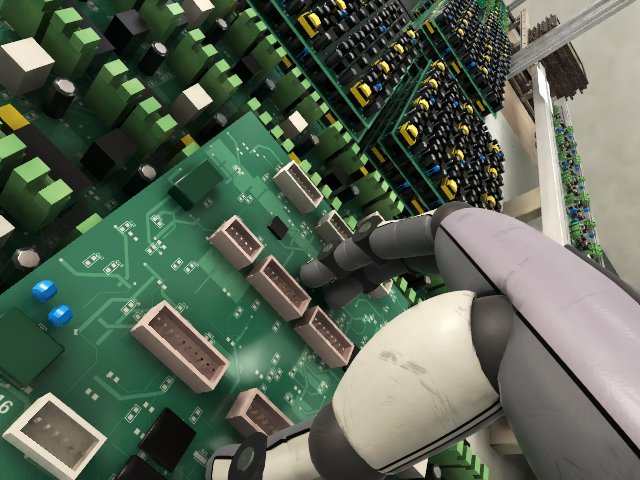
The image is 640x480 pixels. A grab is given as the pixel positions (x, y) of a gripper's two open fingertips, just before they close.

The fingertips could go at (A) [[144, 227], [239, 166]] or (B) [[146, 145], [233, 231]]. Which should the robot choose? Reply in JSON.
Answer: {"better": "A", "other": "blocked"}

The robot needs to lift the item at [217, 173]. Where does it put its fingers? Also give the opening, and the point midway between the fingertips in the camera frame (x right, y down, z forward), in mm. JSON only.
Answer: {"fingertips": [[114, 193], [251, 183]], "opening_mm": 59, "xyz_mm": [-46, -19, 156]}

